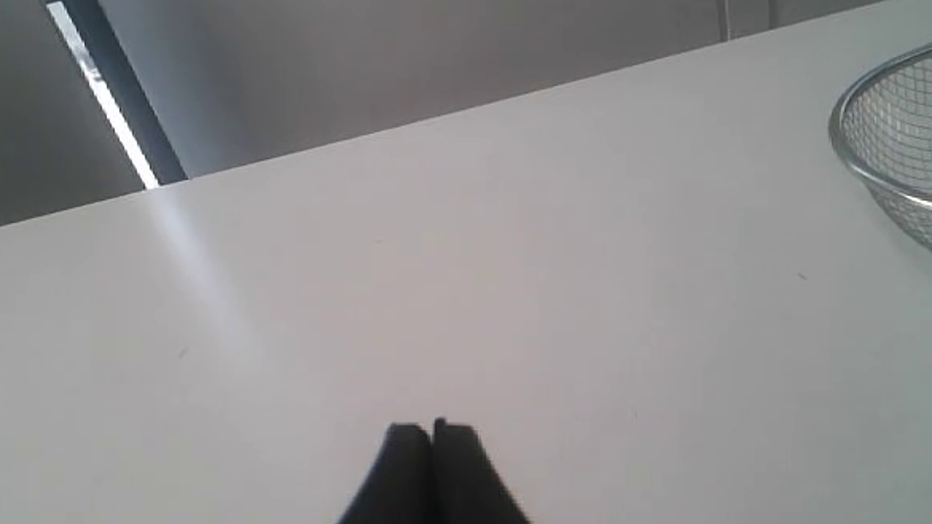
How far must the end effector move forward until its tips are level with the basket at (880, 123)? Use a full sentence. The approach-axis offset between the TCP and the basket at (880, 123) is 13.2 inches.
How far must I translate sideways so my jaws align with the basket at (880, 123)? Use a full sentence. Measured sideways from the fingers, the position of the basket at (880, 123) is 9.9 inches to the right.
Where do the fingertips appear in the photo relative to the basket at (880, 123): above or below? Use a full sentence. In the photo, the fingertips are below the basket at (880, 123).
